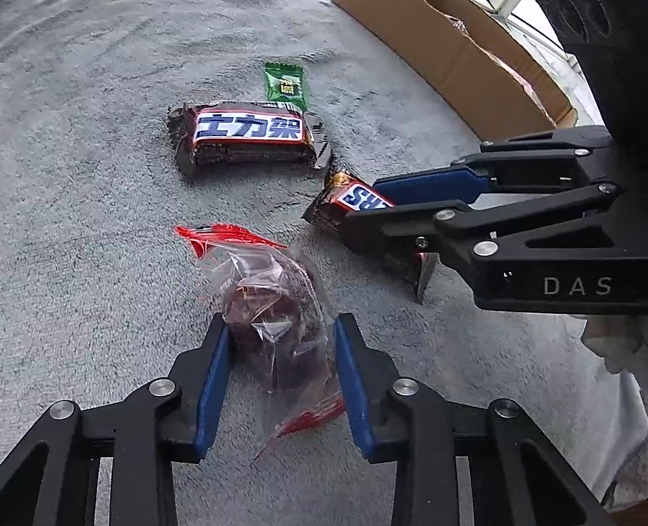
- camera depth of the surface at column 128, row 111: 14.1 centimetres
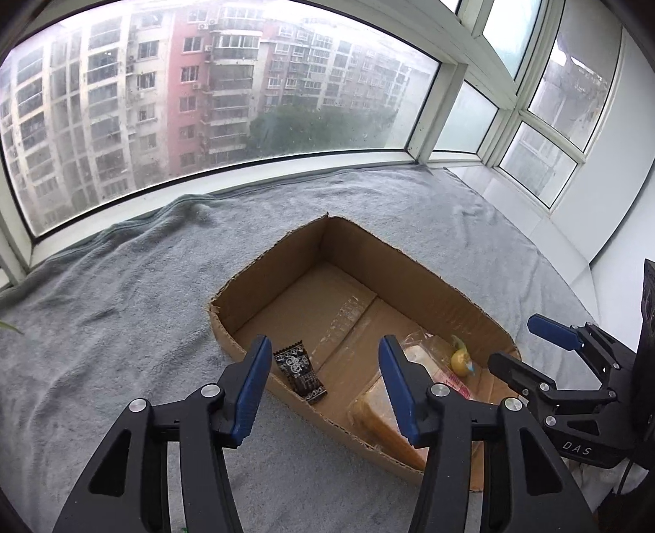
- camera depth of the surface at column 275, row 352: 20.4 centimetres
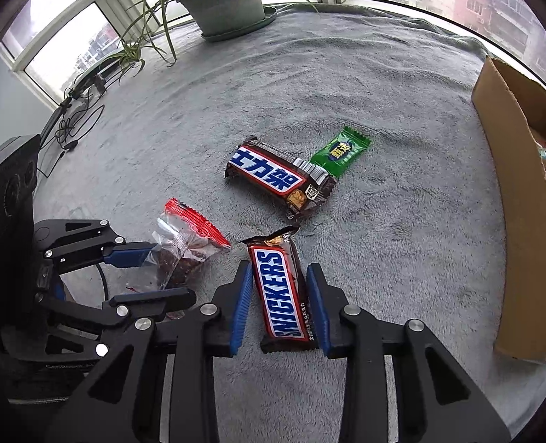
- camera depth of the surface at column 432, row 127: 13.5 centimetres
